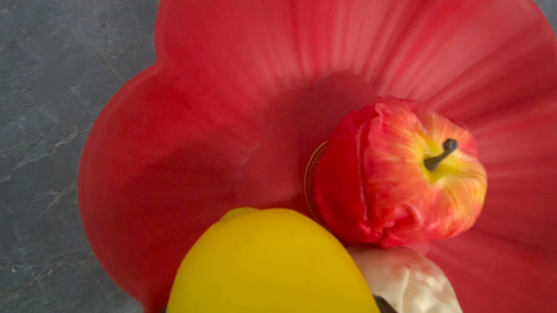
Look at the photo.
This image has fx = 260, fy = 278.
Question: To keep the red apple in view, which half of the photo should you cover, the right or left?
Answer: Left

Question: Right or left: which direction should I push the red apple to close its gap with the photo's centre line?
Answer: Left

